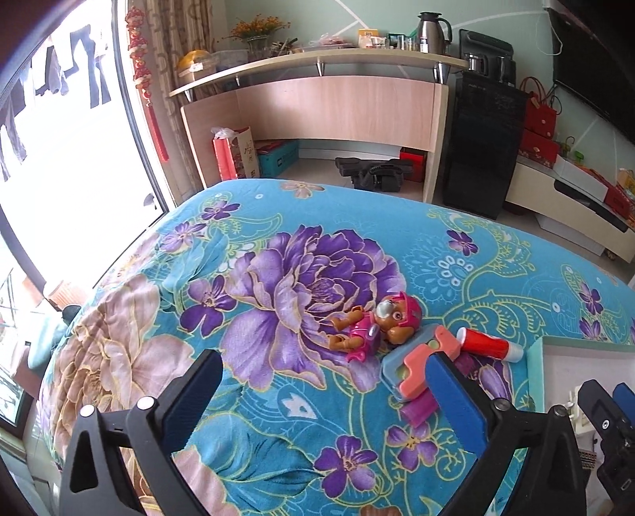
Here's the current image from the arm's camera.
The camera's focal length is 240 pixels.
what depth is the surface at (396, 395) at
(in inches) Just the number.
6.6
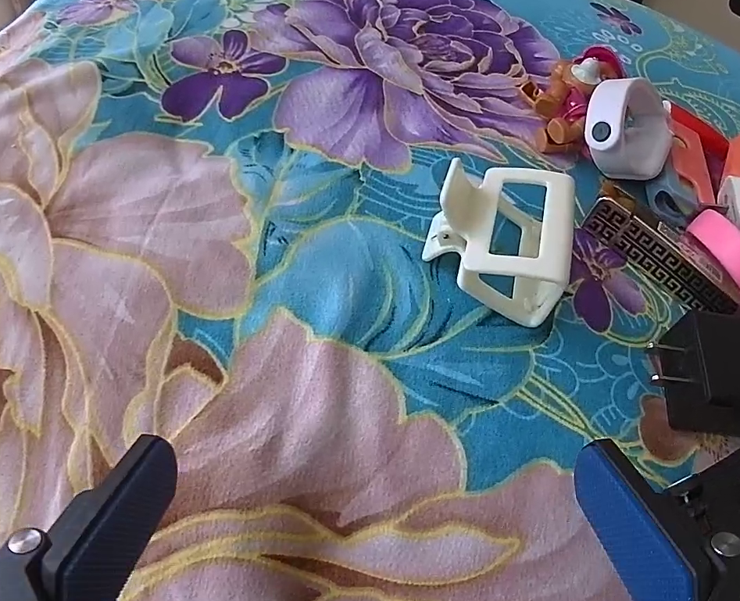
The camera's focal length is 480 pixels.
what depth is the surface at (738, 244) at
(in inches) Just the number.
5.9
